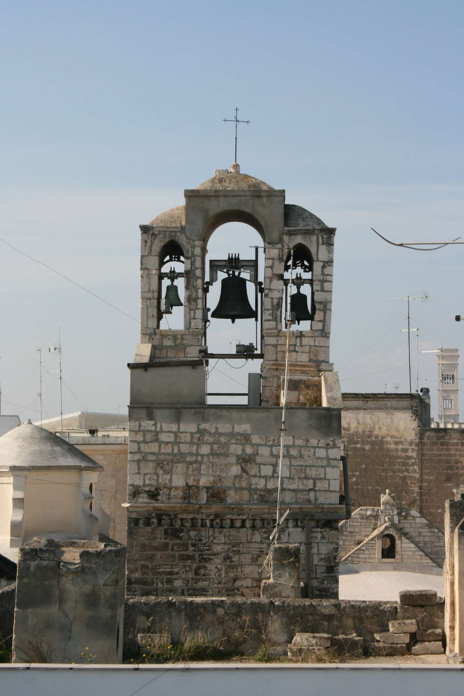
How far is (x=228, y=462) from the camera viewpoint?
23.3 m

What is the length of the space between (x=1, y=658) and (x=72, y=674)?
3.03 m

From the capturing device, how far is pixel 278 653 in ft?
55.1

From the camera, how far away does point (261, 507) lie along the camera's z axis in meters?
23.0

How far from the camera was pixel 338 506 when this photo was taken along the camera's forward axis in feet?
75.5

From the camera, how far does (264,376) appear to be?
2537 cm

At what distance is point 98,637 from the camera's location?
14789 mm

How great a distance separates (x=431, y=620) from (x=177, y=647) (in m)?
2.61

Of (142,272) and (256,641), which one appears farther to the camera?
(142,272)

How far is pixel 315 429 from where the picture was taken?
23266 millimetres

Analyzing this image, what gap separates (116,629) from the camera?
15047 millimetres

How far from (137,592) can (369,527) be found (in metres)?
28.9

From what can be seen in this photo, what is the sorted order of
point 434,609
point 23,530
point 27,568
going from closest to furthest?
point 27,568 < point 434,609 < point 23,530

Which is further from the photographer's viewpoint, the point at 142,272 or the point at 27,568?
the point at 142,272

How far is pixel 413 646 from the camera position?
1753 centimetres

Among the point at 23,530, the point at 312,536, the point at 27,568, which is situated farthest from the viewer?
the point at 23,530

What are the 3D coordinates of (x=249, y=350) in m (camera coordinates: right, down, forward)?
(0.25, 0.04, 26.17)

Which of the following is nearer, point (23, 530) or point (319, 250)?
point (319, 250)

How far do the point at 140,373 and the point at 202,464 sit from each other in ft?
5.12

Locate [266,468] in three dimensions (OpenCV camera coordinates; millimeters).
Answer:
(429, 1515, 23250)

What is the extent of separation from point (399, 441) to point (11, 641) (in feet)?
141

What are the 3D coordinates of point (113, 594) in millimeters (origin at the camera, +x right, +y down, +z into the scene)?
(-953, 1976, 14891)

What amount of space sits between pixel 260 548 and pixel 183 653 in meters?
6.50
